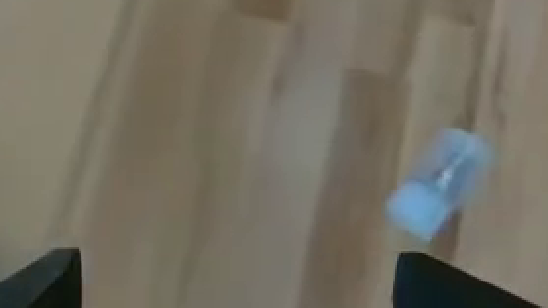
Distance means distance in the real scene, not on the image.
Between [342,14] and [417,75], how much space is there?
0.206ft

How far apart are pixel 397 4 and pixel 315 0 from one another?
5.5 centimetres

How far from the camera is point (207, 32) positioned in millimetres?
415

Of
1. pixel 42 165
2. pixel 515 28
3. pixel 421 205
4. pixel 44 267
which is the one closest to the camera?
pixel 44 267

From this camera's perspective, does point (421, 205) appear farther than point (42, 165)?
Yes

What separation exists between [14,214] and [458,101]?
299mm

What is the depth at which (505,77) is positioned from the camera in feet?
1.43

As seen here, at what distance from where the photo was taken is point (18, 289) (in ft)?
0.27

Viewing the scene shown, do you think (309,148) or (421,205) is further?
(309,148)

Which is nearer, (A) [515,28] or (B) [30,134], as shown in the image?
(B) [30,134]

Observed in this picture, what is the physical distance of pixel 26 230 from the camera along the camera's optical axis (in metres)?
0.22

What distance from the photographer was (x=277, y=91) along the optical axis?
41.1 centimetres

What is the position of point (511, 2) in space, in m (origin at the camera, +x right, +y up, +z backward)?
(0.157, 0.101, -0.451)

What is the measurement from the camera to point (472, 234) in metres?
0.41

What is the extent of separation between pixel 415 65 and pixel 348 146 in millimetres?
72

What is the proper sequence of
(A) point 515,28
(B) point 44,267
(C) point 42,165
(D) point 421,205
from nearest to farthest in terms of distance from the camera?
(B) point 44,267, (C) point 42,165, (D) point 421,205, (A) point 515,28

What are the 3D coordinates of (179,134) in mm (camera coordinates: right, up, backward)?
(-60, 12, -395)

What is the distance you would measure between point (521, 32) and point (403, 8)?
0.08 metres

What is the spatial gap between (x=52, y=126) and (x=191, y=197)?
0.16 m

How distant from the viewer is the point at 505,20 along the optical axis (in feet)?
1.47

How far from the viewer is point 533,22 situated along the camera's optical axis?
450mm

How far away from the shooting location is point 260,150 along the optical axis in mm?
400

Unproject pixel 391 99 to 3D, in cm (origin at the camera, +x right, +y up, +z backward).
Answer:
(7.4, 3.5, -42.1)
